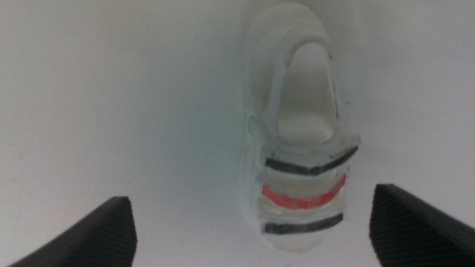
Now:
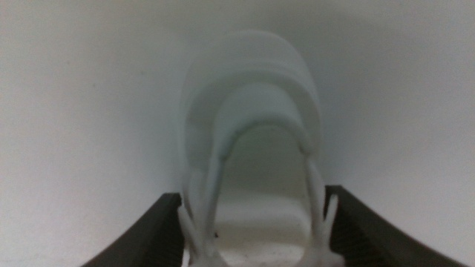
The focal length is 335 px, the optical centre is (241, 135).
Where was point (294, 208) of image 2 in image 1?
[299, 133]
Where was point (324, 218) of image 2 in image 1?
on the gripper
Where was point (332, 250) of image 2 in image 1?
on the gripper
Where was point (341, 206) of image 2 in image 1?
on the gripper
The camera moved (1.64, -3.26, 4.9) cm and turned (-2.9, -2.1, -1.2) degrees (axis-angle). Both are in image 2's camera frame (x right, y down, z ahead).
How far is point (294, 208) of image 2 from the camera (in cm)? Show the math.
Match in image 1: (299, 133)
Lens distortion: small
With the camera's turn undone = (299, 133) rotated by (2.9, 2.1, 1.2) degrees = (312, 117)
Parallax in y = 117 - 208 = -91 px
Pixels from centre = 117 - 135 = -18 px
Depth = (focal length × move down - pixels from centre × move ahead) / parallax = (335 × (-3.26) - (-18) × 4.9) / (-91) = (-1092.1 - (-88.2)) / (-91) = -1003.9 / (-91) = 11.0 cm
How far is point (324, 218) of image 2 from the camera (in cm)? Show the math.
Match in image 1: it moves with the camera, so can't triangulate
Depth by eye ≈ 11.4 cm
